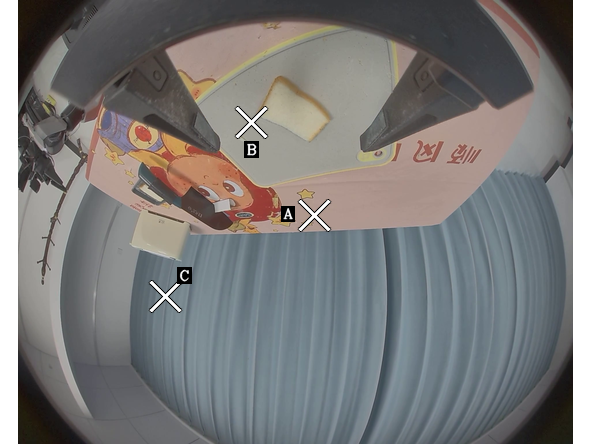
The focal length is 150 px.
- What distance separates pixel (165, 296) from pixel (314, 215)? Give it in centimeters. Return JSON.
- {"value_cm": 183.6}
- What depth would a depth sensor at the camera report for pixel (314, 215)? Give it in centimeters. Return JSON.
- {"value_cm": 41.4}
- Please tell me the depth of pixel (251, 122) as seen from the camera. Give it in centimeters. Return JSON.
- {"value_cm": 17.1}
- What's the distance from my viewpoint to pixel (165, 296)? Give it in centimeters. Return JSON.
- {"value_cm": 119.9}
